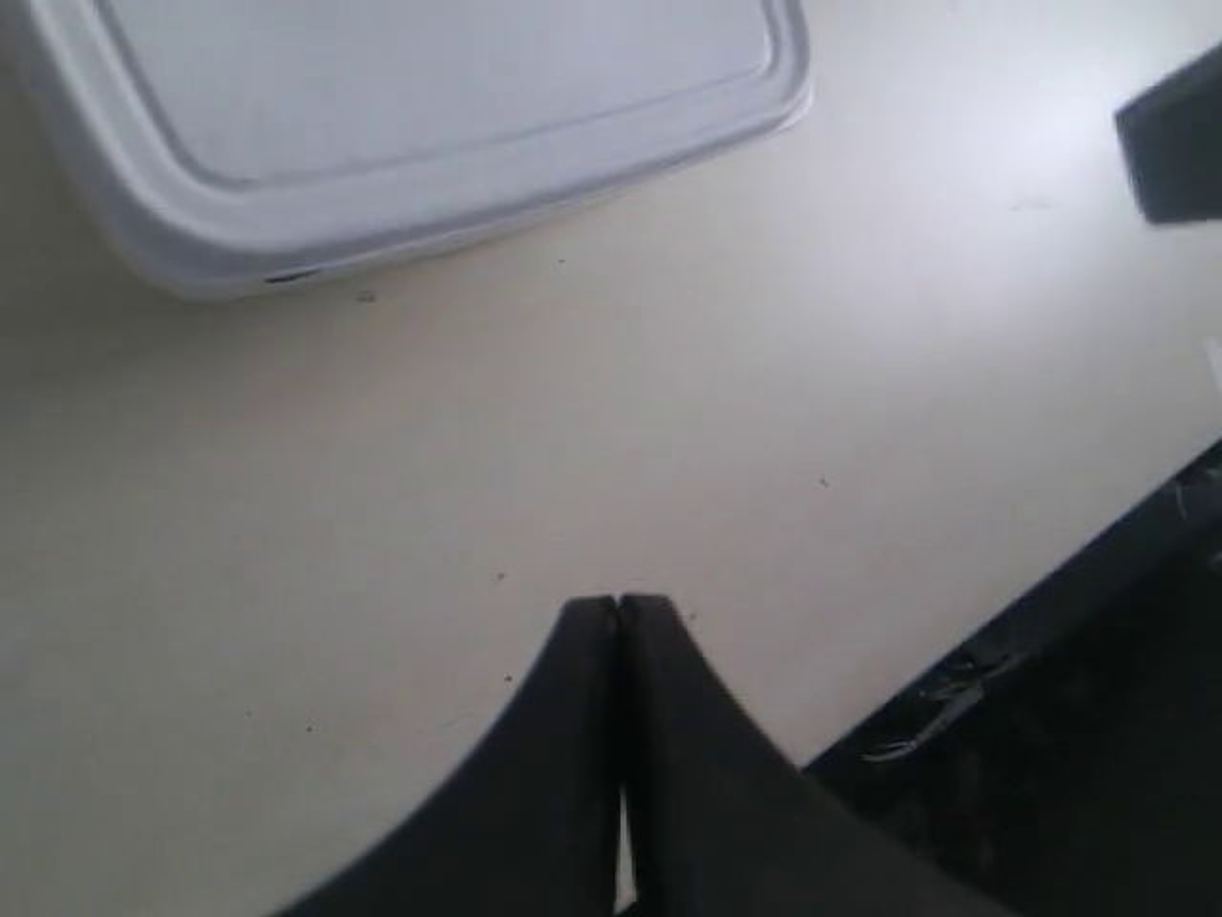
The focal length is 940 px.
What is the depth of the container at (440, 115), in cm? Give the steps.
True span ≈ 14.8 cm
Edge pixels: (58, 149), (722, 149)
Span in pixels = 722 − 58 = 664 px
Distance = focal length × true span ÷ span in pixels = 940 × 14.8 ÷ 664 = 21.0 cm
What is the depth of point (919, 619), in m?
0.34
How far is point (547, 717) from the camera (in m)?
0.09
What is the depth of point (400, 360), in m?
0.26
